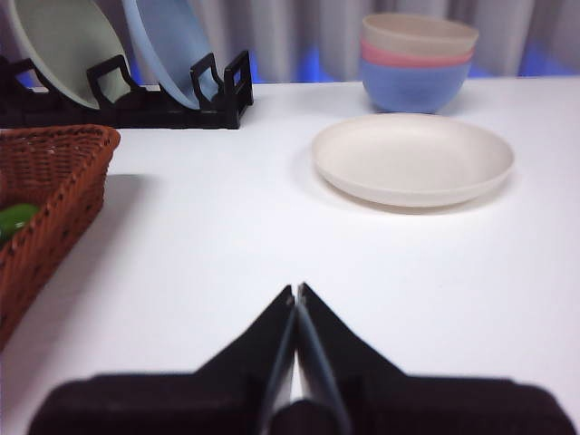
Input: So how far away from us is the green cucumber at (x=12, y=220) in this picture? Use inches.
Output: Approx. 11.6 in
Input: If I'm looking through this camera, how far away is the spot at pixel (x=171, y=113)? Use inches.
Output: Approx. 21.8 in
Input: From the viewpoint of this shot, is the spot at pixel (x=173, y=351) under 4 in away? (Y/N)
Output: N
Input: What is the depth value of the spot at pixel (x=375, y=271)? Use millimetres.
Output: Approx. 298 mm
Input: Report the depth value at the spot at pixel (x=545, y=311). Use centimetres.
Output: Approx. 26.1 cm
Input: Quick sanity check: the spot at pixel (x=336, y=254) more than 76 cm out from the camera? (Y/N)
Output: N
